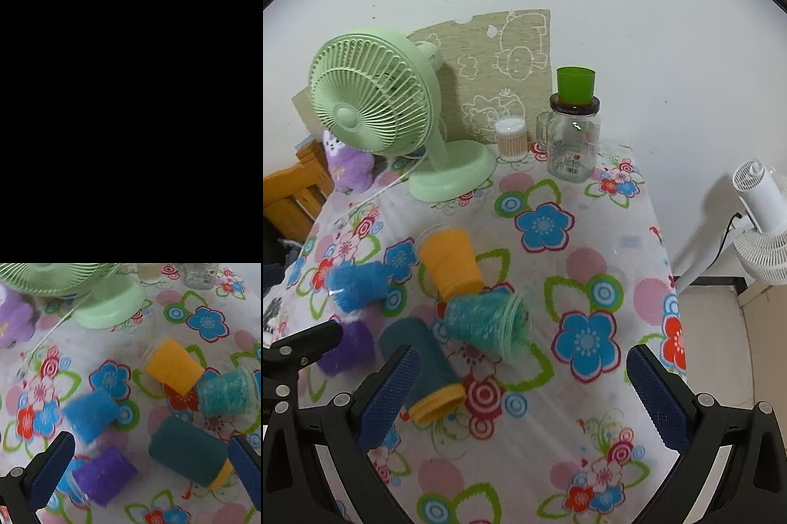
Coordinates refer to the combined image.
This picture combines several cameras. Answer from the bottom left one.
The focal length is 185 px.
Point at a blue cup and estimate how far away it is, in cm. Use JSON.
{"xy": [91, 414], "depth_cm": 23.7}
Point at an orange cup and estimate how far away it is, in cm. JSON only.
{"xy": [174, 366], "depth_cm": 26.1}
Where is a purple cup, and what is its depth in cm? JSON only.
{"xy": [105, 474], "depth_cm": 20.2}
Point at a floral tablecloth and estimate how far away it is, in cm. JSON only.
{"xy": [208, 515], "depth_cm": 21.6}
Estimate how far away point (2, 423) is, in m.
0.298
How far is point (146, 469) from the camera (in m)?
0.256
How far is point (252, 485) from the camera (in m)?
0.074
